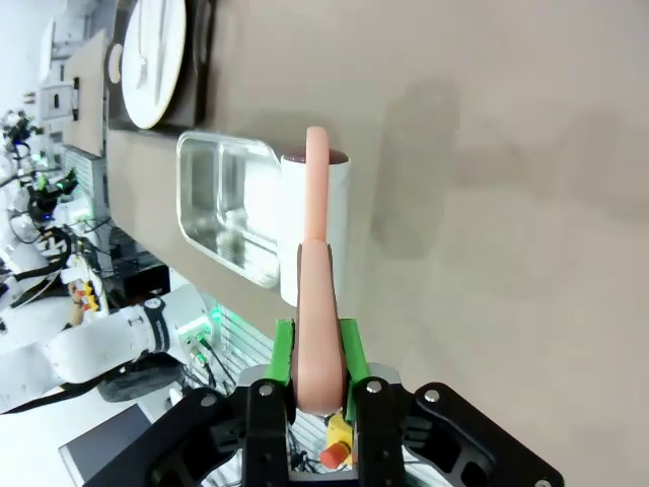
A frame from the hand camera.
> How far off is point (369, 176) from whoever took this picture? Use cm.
Around 30.6 cm
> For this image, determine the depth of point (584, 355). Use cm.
Around 21.5 cm
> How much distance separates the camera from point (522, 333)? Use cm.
Around 24.7 cm
